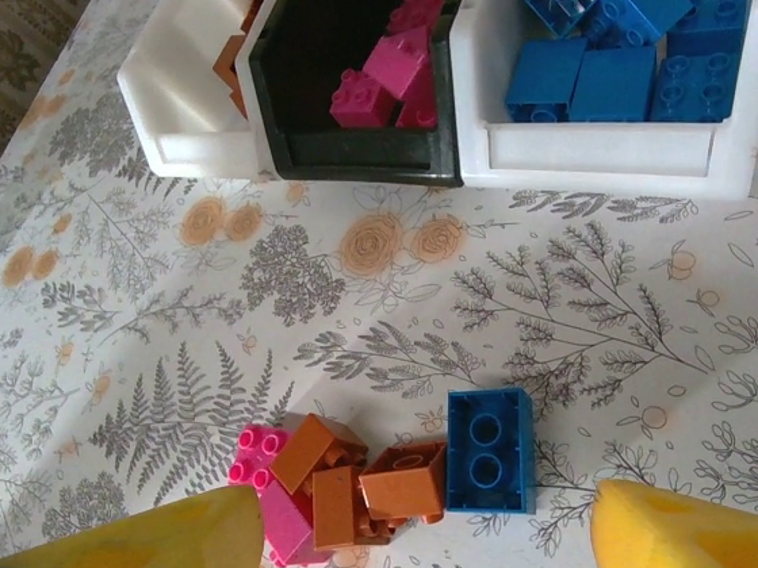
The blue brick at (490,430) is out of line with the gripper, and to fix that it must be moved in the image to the left.
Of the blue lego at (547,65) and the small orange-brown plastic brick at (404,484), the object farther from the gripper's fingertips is the blue lego.
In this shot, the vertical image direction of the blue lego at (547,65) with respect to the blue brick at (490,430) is up.
